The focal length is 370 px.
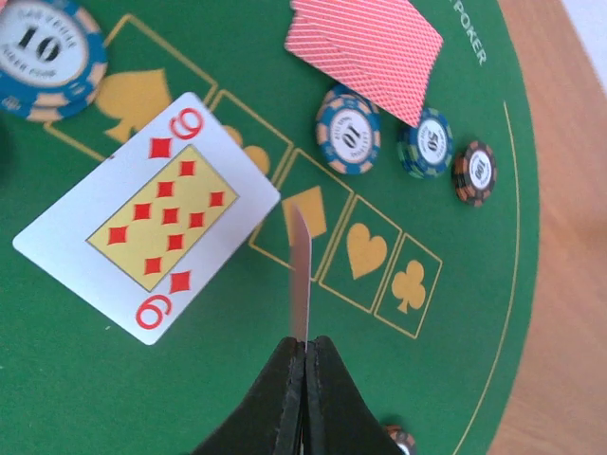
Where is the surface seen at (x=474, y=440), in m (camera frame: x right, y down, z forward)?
(0.127, 0.159, 0.274)

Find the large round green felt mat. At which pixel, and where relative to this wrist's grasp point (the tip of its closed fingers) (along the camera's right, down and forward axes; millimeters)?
[114, 378], offset (-75, 25, 47)

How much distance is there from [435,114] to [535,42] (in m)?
0.182

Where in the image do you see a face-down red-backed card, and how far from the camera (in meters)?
[365, 43], 0.205 meters

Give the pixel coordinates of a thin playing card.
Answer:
[301,270]

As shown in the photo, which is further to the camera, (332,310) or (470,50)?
(470,50)

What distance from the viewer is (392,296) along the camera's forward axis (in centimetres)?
22.5

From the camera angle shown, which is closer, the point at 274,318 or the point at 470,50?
the point at 274,318

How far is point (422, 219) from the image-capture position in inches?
9.46

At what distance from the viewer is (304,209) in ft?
0.624

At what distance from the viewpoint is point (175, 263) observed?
155 millimetres

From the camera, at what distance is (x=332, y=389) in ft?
0.213

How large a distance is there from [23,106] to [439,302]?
24.3cm

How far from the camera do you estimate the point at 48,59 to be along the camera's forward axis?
125mm

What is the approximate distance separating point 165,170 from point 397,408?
19.3 centimetres

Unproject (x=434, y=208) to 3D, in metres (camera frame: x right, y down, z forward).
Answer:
(0.087, -0.013, 0.247)

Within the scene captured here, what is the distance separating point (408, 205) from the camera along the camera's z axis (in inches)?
9.15

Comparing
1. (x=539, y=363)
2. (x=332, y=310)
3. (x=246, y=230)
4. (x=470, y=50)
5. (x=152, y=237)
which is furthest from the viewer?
(x=539, y=363)

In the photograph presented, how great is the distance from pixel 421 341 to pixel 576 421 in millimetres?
270

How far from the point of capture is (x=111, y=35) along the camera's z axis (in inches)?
5.56
